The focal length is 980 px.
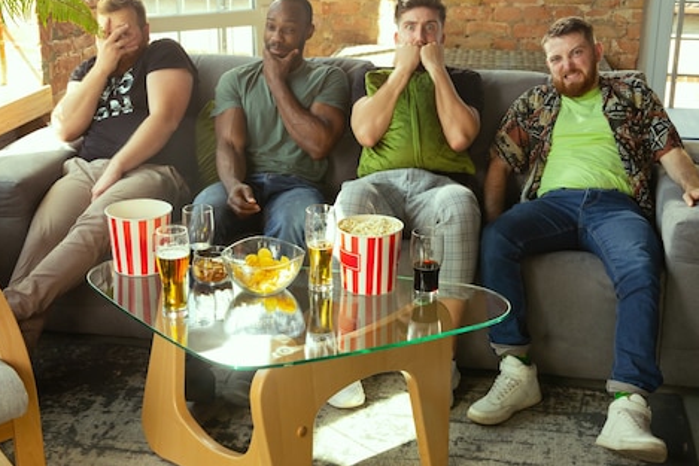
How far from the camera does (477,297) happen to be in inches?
90.5

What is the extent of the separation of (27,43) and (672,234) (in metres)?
2.53

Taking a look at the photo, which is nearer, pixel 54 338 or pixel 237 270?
pixel 237 270

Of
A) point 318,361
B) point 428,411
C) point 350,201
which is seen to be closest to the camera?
point 318,361

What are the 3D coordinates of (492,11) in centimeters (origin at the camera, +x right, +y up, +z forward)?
(77, 119, 521)

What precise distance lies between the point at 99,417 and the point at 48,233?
1.97ft

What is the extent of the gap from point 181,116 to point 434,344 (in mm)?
1321

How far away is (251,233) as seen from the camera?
309 cm

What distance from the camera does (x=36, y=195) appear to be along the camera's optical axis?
120 inches

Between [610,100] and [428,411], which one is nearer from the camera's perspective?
[428,411]

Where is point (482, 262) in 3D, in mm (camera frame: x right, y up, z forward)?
(380, -85, 2802)

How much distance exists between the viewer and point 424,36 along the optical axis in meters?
3.04

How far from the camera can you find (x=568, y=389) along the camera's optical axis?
9.35 feet

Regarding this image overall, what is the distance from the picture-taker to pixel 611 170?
9.68 feet

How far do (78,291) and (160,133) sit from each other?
1.86ft

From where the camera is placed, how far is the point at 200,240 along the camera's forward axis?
231 centimetres

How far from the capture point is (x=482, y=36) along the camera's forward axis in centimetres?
527

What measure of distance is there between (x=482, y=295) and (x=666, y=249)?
0.70 metres

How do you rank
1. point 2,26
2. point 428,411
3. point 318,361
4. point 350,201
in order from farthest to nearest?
point 2,26 > point 350,201 > point 428,411 > point 318,361

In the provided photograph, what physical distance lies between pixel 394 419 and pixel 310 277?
59 centimetres

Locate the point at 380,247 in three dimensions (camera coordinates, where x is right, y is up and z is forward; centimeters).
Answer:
(7, -3, 218)

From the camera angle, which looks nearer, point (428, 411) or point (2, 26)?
point (428, 411)

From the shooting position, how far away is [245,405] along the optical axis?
107 inches
